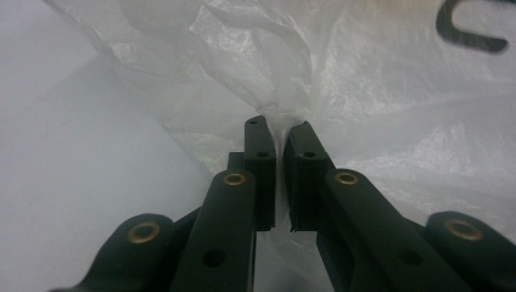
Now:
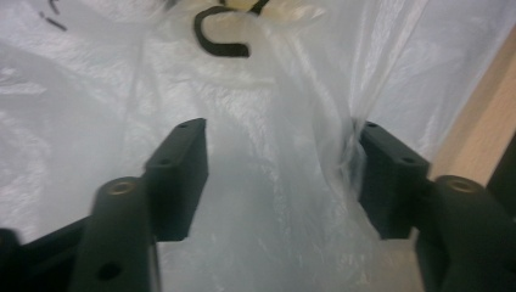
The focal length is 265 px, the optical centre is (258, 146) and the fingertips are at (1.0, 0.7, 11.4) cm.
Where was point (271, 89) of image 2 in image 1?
[487, 64]
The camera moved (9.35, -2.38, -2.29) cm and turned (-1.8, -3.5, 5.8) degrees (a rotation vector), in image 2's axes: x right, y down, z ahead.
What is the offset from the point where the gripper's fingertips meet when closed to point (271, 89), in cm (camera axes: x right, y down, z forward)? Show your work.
Same point in image 1: (487, 64)
Lens distortion: small
With the camera's turn undone = (487, 64) rotated by (1.8, 3.5, -5.8) degrees = (509, 25)
Shift in x = 509 - 271 = 238 px
Pixels from centre = 509 - 258 = 251 px
Depth = (focal length * move right - pixels from centre * move ahead) / shift = (265 * 9.35 - 251 * (-2.29)) / 238 = (2477.75 - (-574.79)) / 238 = 3052.54 / 238 = 12.8 cm
Right of the camera = (x - centre x) * depth / focal length = (271 - 258) * 12.8 / 265 = 0.6 cm
Down from the camera = (y - centre y) * depth / focal length = (89 - 146) * 12.8 / 265 = -2.8 cm
From the fingertips = (right, down, depth) - fingertips = (0.6, -2.8, 12.8) - (1.0, 0.7, 11.4) = (-0.4, -3.5, 1.4) cm
Is that point where the fingertips would close? no
